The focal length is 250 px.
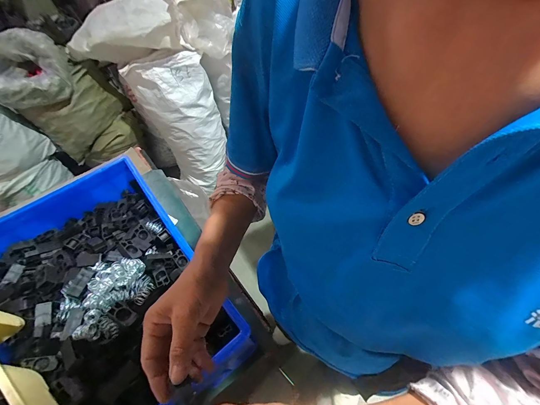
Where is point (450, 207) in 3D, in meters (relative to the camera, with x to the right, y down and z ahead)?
(0.105, 0.003, 0.145)

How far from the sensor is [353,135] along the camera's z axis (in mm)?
165

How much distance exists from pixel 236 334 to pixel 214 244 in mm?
150

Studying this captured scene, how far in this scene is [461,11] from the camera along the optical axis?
0.11 metres

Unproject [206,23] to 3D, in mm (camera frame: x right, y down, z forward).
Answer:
(-287, -813, 1130)

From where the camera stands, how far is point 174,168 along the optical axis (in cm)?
218.6

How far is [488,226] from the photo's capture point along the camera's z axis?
0.458 ft

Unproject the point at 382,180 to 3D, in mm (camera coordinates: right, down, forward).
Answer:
(74, -15, 164)

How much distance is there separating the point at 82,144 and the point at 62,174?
27.0 cm

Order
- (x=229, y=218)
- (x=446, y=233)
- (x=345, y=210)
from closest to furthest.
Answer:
(x=446, y=233)
(x=345, y=210)
(x=229, y=218)

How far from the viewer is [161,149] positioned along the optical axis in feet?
7.02

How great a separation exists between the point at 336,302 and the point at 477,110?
20.9 centimetres

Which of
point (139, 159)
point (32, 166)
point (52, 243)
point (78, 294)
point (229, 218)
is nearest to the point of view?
point (229, 218)

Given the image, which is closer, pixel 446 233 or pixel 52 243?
pixel 446 233

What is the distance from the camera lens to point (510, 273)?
0.15 metres

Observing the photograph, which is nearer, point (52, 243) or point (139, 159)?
point (52, 243)

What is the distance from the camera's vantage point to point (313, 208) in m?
0.21

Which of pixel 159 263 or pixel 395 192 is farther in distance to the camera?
pixel 159 263

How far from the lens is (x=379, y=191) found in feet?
0.55

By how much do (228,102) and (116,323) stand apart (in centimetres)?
149.8

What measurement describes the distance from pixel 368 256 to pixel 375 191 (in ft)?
0.17

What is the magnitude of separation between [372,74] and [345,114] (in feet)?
0.09

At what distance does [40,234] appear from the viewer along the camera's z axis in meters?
0.52
